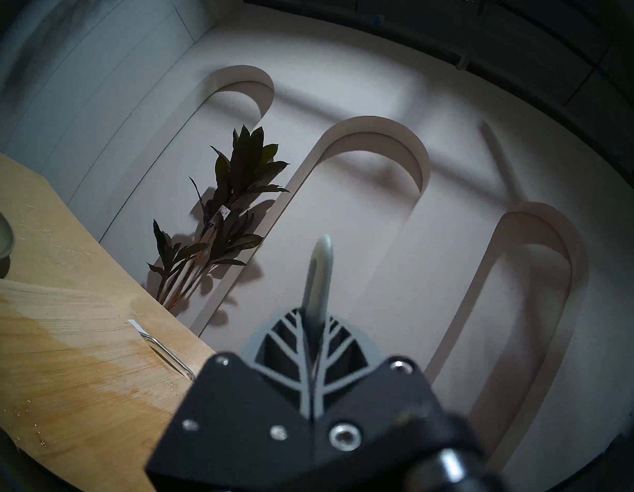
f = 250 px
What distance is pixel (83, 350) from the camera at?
It's roughly 7.1 in from the lens.
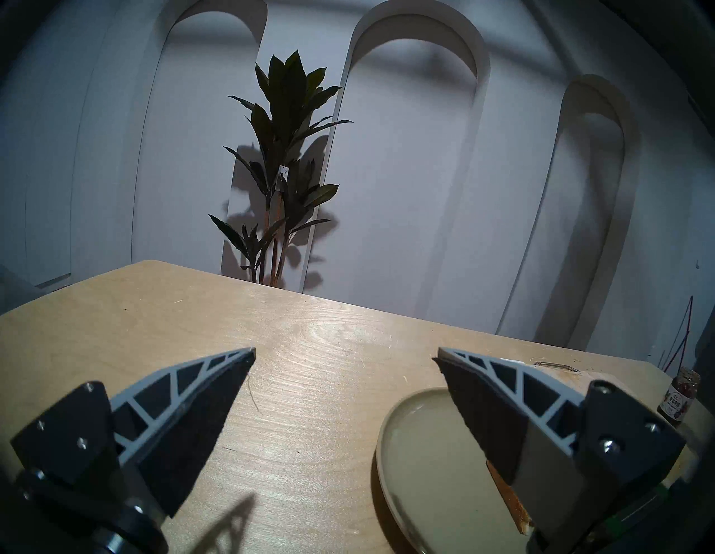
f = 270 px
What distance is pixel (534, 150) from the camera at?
It's roughly 56.7 in from the lens.
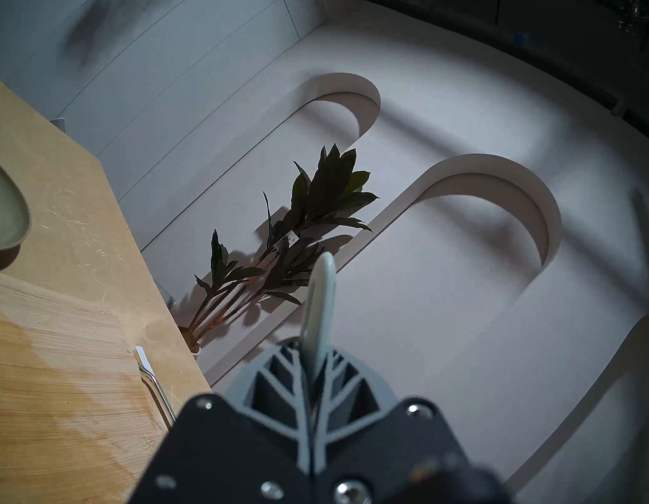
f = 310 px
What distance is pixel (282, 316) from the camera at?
It's roughly 69.3 in from the lens.
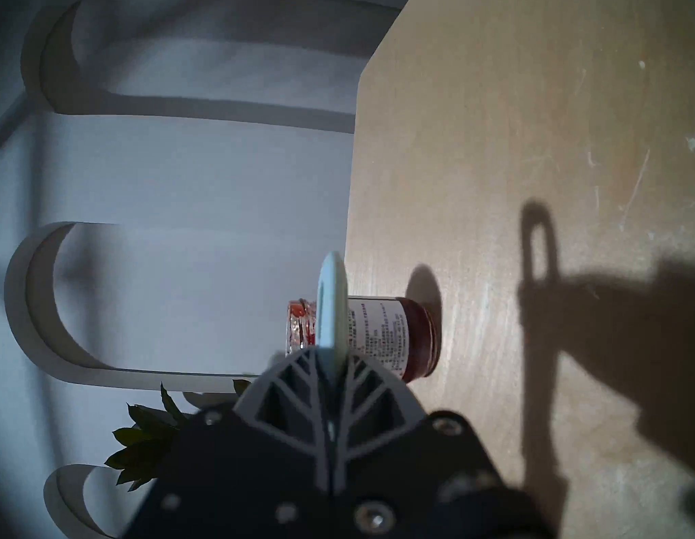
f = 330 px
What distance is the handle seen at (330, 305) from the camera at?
It's roughly 4.4 in from the lens.
